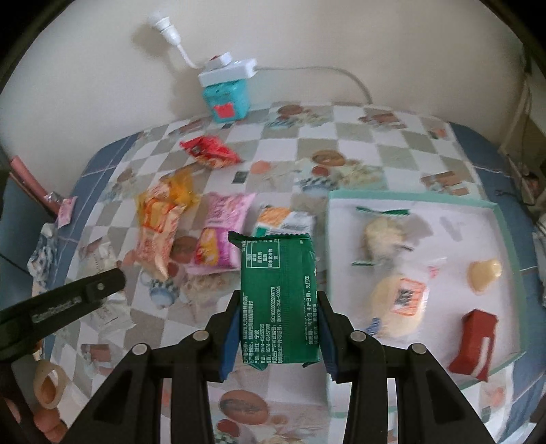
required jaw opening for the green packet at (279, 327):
3.8 centimetres
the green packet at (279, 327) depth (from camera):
9.5 centimetres
